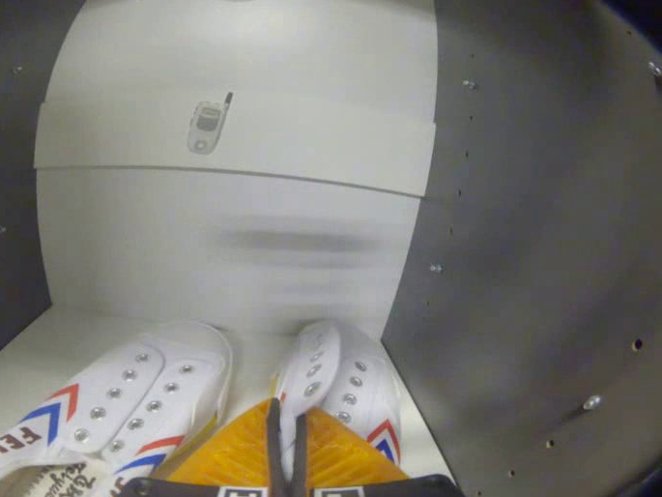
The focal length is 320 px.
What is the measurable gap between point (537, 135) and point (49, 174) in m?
0.35

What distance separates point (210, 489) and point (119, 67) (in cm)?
31.5

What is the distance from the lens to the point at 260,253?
25.5cm

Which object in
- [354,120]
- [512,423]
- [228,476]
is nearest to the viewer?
[228,476]

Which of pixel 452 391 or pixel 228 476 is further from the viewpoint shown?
pixel 452 391

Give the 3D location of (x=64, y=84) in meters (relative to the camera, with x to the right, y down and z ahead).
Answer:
(-0.224, -0.179, 0.164)

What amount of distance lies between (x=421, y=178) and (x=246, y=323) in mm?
213

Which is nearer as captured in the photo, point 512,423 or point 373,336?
point 512,423

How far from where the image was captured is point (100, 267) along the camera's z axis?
0.747 ft

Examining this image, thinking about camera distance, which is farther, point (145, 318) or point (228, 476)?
point (145, 318)

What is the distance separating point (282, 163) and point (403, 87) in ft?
0.43

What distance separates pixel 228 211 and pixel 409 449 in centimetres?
24.0

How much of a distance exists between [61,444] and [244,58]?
31.0 cm

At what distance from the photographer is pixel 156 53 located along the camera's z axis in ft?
0.60

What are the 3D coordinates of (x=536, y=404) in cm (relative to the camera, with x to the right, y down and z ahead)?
(9.8, 7.7, 10.5)

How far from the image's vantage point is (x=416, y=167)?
0.25 meters

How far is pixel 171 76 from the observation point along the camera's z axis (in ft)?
0.64

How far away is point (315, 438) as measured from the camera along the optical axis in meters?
0.10

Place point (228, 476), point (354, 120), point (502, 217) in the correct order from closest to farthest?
1. point (228, 476)
2. point (502, 217)
3. point (354, 120)

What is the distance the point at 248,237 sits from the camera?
248 millimetres

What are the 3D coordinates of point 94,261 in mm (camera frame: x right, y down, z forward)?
(-209, 8, 225)

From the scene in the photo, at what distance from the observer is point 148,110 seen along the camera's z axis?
19.8 centimetres

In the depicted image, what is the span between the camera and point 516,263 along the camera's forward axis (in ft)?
0.48
